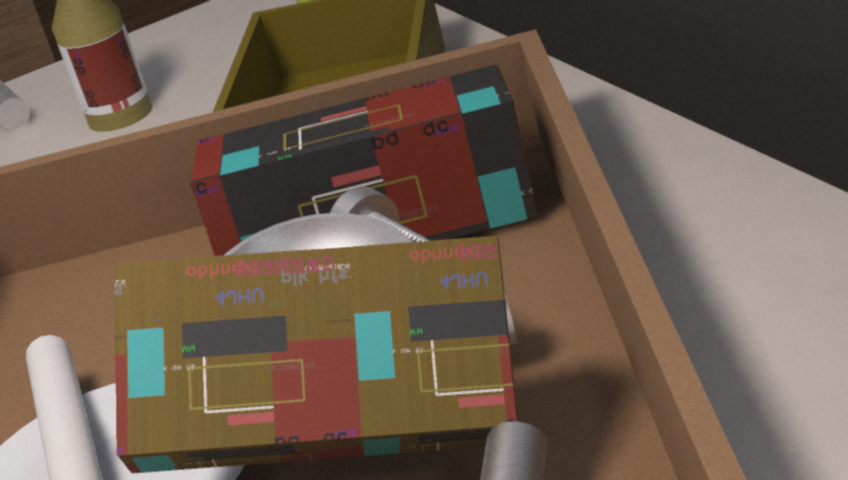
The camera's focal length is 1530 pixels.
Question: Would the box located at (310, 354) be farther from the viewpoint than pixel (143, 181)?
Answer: no

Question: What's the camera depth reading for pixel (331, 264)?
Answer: 27.4 inches, roughly.

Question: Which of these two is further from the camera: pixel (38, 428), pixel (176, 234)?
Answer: Pixel (176, 234).

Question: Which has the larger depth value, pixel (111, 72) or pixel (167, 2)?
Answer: Pixel (167, 2) is more distant.

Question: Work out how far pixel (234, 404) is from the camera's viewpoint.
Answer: 26.5 inches from the camera.

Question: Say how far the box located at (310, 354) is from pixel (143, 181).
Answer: Close to 14.2 inches.

